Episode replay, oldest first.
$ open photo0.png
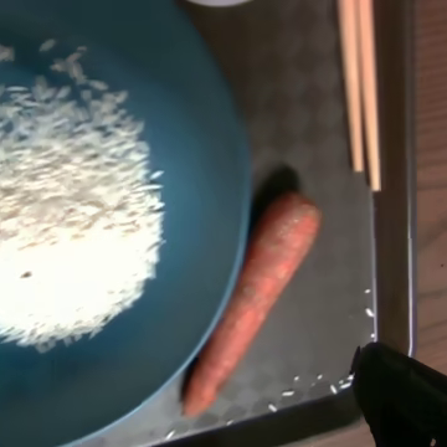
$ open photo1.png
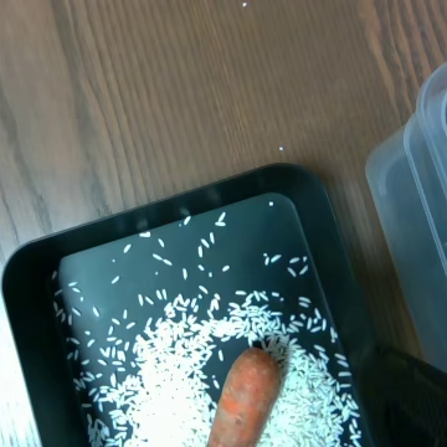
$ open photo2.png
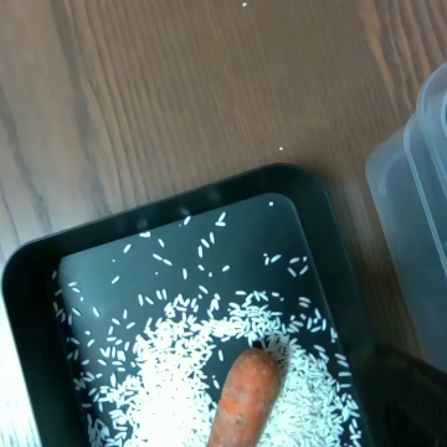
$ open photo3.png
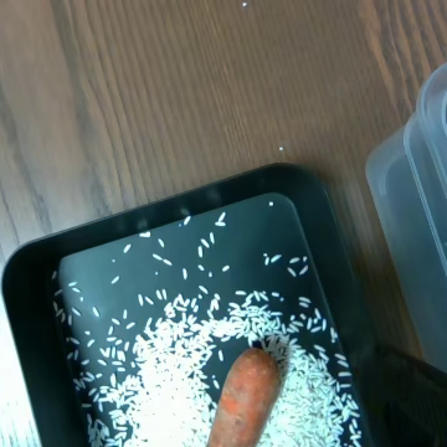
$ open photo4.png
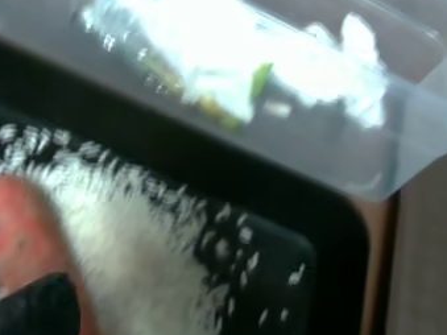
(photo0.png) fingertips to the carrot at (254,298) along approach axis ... 8.4 centimeters
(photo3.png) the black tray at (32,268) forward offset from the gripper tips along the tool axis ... 14.2 centimeters
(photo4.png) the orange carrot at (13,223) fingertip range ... 12.9 centimeters
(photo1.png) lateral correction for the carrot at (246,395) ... 4.6 centimeters to the right
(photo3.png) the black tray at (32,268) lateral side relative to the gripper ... left
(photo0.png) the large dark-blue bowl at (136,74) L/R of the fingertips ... left
